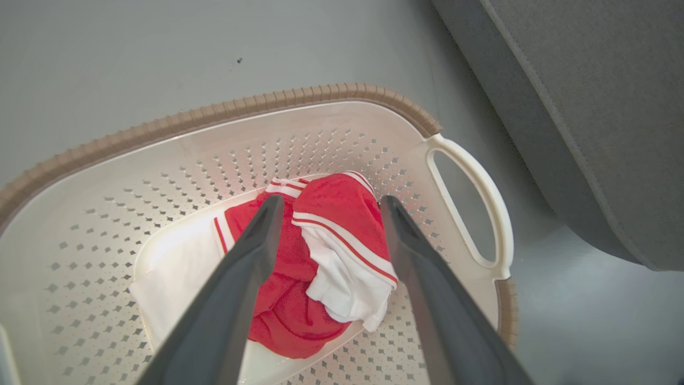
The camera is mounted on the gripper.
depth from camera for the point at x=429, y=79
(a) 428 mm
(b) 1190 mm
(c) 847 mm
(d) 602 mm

(a) 428 mm

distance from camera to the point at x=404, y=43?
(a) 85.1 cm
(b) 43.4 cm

(b) 43.4 cm

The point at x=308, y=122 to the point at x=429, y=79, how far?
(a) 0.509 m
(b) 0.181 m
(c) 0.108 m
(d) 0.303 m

(d) 0.303 m

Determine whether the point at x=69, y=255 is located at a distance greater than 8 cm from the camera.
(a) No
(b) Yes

(b) Yes

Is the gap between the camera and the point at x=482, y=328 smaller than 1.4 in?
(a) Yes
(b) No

(b) No

